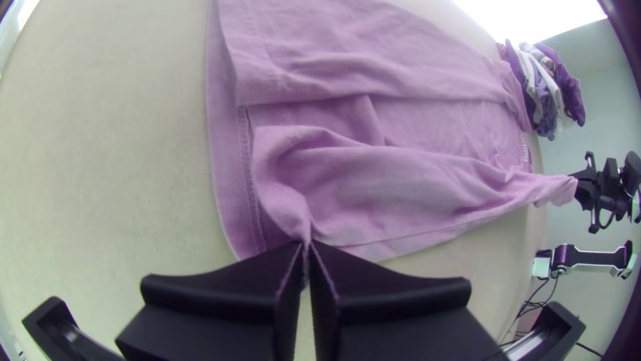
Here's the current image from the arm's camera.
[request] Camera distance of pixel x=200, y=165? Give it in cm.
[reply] 11.2cm.
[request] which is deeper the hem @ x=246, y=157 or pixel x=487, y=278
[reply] Pixel x=487, y=278.
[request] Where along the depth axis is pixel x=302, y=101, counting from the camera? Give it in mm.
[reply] 133mm.
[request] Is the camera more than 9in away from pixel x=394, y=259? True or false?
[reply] False.
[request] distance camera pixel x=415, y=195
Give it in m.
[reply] 0.155m.
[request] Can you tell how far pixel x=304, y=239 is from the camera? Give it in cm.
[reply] 11.2cm.
